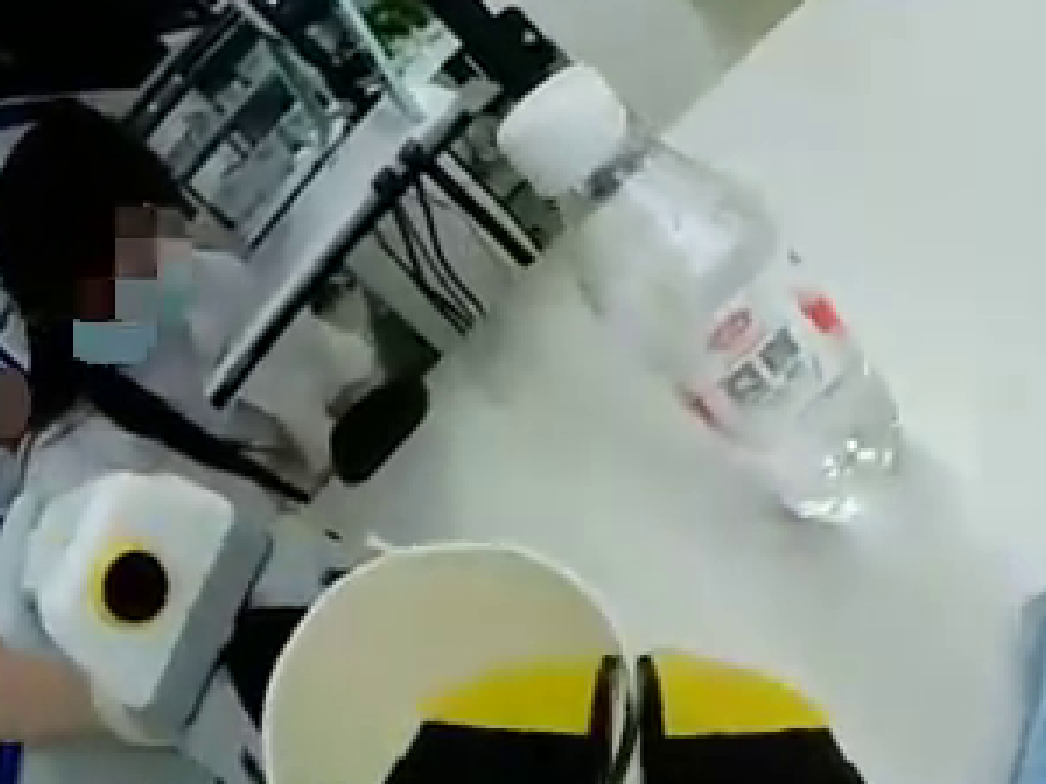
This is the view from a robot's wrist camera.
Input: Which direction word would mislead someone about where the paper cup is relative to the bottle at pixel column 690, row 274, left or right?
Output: right
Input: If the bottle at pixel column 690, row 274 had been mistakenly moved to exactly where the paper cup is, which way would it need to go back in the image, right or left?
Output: right
